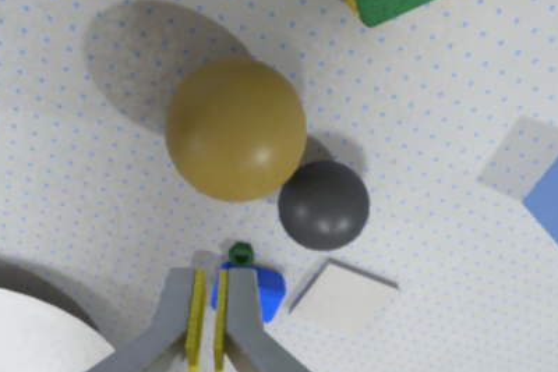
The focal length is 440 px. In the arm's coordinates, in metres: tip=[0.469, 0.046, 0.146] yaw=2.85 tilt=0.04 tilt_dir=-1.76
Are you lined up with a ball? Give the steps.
Ball: at (235, 128)
Spot straight below the gripper: (225, 180)
Gap right in the image: about 0.004 m
Gap up in the image: about 0.019 m
Image right, in the arm's axes = (cos(yaw), sin(yaw)) = (cos(2.85), sin(2.85)) = (-0.958, 0.287)
Image up, in the arm's axes = (-sin(yaw), cos(yaw)) = (-0.287, -0.958)
Move = gap right * image right + gap up * image up = 0.004 * (-0.958, 0.287) + 0.019 * (-0.287, -0.958) = (-0.009, -0.017) m
Target = tip + move = (0.469, 0.046) + (-0.009, -0.017) = (0.460, 0.029) m
Length of the move = sqrt((-0.009)^2 + (-0.017)^2) = 0.019 m
Lined up (within 0.02 m)? 0.019 < 0.02, so yes
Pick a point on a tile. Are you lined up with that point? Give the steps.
Tile: at (342, 297)
Spot straight below the gripper: (225, 180)
Gap right in the image: about 0.066 m
Gap up in the image: about -0.111 m
Image right, in the arm's axes = (cos(yaw), sin(yaw)) = (cos(2.85), sin(2.85)) = (-0.958, 0.287)
Image up, in the arm's axes = (-sin(yaw), cos(yaw)) = (-0.287, -0.958)
Move = gap right * image right + gap up * image up = 0.066 * (-0.958, 0.287) + (-0.111) * (-0.287, -0.958) = (-0.031, 0.125) m
Target = tip + move = (0.469, 0.046) + (-0.031, 0.125) = (0.438, 0.171) m
Length of the move = sqrt((-0.031)^2 + 0.125^2) = 0.129 m
Lined up (within 0.02 m)? 0.129 >= 0.02, so no
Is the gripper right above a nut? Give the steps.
Nut: at (242, 259)
Spot straight below the gripper: (225, 180)
Gap right in the image: about 0.004 m
Gap up in the image: about -0.084 m
Image right, in the arm's axes = (cos(yaw), sin(yaw)) = (cos(2.85), sin(2.85)) = (-0.958, 0.287)
Image up, in the arm's axes = (-sin(yaw), cos(yaw)) = (-0.287, -0.958)
Move = gap right * image right + gap up * image up = 0.004 * (-0.958, 0.287) + (-0.084) * (-0.287, -0.958) = (0.020, 0.082) m
Target = tip + move = (0.469, 0.046) + (0.020, 0.082) = (0.489, 0.128) m
Length of the move = sqrt(0.020^2 + 0.082^2) = 0.084 m
Lined up (within 0.02 m)? 0.084 >= 0.02, so no
